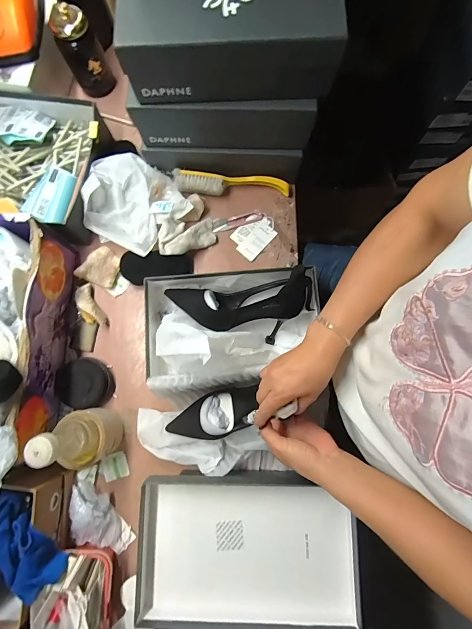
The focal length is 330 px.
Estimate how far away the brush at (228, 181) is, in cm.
66.1
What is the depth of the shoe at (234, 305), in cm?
58.4
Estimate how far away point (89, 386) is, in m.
0.586
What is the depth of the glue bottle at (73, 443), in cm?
51.7
